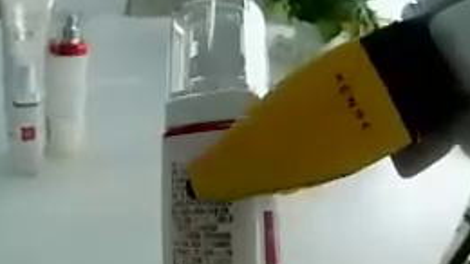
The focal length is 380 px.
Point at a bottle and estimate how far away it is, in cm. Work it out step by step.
Position in the image: (219, 250)
Endpoints: (163, 212), (277, 206)
Apparent span = sqrt((277 - 163)^2 + (212 - 206)^2) = 114 px
Physical span: about 2.8 cm
Distance = focal length * physical span / apparent span = 380 * 2.8 / 114 = 9.3 cm
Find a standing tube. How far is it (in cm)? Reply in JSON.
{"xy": [24, 78], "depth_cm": 32.3}
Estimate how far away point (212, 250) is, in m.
0.09
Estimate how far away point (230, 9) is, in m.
0.10
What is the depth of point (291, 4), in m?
1.08
